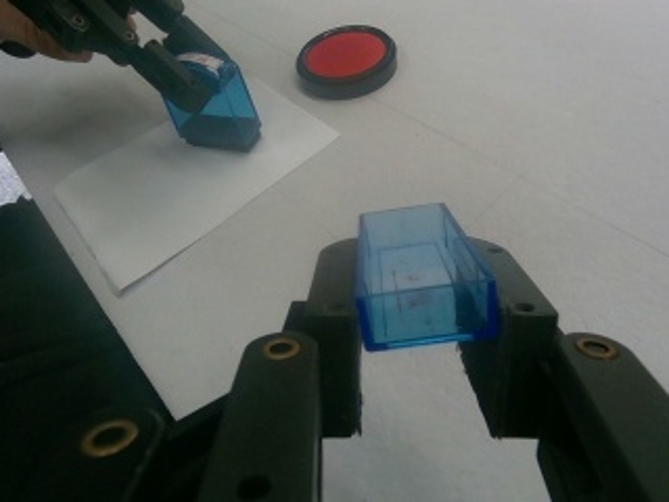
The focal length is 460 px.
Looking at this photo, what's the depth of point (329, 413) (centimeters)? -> 8.0 centimeters or so.
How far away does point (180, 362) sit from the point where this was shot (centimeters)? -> 21.1 centimeters or so.
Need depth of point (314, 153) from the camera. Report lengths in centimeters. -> It's about 27.4 centimeters away.
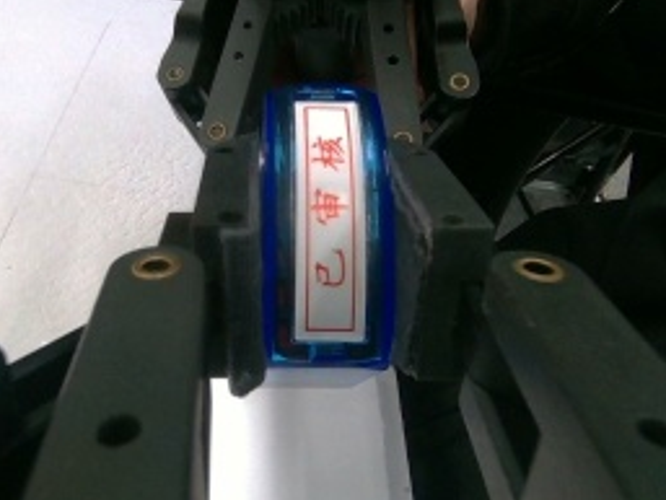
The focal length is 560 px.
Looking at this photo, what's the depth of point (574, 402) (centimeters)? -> 5.9 centimeters or so.
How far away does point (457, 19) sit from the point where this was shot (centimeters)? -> 15.5 centimeters or so.
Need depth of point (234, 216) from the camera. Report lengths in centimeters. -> It's about 8.7 centimeters away.
